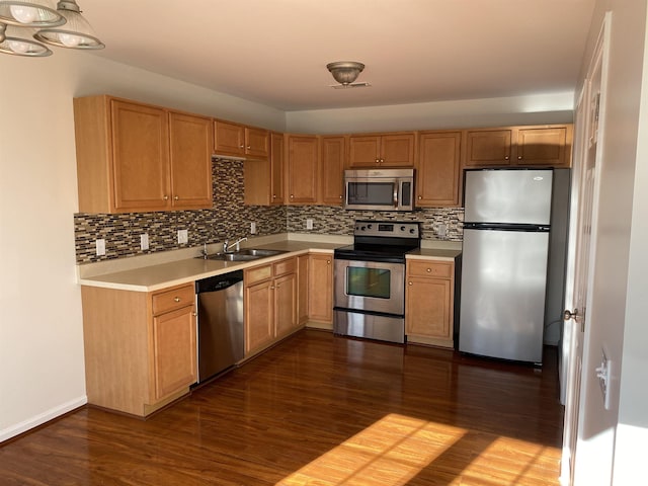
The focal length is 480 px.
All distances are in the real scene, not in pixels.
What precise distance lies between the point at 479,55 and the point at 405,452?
2.63m

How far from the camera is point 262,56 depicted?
3365 millimetres

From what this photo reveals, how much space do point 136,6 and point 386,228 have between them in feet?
11.6

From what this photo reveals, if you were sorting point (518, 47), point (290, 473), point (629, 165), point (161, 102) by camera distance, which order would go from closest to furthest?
point (629, 165)
point (290, 473)
point (518, 47)
point (161, 102)

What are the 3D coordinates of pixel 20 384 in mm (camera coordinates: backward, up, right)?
(-2988, -874, -1877)

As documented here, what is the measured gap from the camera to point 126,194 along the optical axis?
10.7 ft

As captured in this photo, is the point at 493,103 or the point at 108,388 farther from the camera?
the point at 493,103

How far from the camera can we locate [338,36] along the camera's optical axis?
9.61ft

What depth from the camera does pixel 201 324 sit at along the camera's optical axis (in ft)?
11.8

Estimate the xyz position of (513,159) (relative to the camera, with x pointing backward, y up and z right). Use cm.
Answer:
(-462, 80, 182)

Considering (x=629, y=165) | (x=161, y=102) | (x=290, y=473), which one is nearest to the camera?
(x=629, y=165)

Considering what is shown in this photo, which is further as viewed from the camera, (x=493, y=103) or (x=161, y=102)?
(x=493, y=103)

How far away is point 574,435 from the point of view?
7.41 feet

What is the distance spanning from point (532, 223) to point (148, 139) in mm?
3118

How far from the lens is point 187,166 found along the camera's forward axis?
12.5 ft

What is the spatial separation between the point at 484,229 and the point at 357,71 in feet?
5.71

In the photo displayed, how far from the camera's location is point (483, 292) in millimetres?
4281

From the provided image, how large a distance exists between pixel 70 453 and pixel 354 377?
2077mm

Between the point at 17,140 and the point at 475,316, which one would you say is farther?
the point at 475,316

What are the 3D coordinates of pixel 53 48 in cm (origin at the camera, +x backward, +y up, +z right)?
(-311, 126, -175)

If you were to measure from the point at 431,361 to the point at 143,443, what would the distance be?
2517 mm

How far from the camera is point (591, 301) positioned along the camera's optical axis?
1723 mm

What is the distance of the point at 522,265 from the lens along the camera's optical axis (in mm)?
4117
